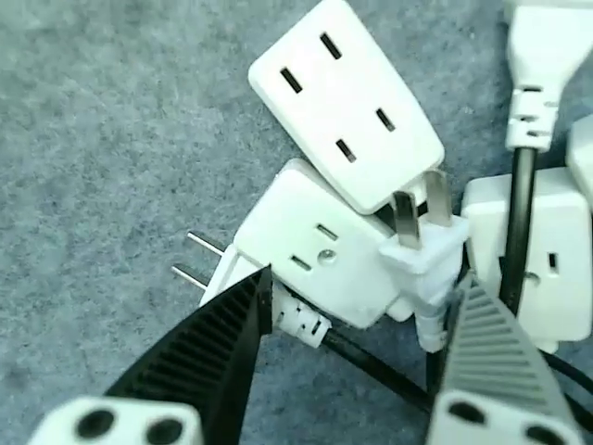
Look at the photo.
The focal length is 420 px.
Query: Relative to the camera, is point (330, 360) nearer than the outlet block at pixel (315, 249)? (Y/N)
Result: N.
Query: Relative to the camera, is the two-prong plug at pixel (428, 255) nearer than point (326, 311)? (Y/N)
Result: Y.
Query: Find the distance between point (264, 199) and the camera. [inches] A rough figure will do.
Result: 5 in.
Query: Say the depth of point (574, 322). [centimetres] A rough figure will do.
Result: 12 cm.
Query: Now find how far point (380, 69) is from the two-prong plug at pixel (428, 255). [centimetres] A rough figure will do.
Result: 5 cm.
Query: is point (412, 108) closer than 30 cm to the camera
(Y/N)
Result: Y.
